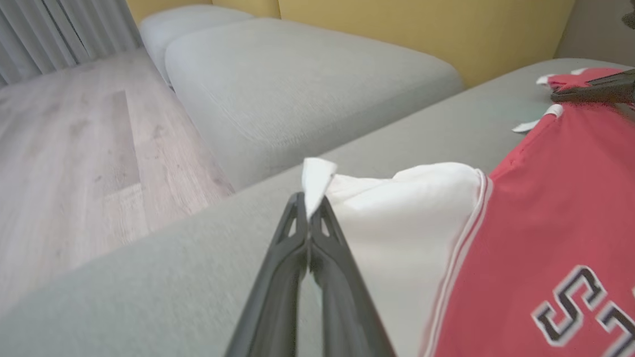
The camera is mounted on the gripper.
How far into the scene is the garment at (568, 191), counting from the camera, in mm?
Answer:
253 millimetres
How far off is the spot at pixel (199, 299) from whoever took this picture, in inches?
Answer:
8.7 inches
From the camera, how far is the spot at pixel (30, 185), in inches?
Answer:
40.6 inches
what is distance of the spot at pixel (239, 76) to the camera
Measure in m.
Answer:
0.672 metres
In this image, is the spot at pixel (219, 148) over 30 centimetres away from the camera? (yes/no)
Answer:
Yes
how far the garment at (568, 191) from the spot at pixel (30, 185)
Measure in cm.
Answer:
159.6 centimetres
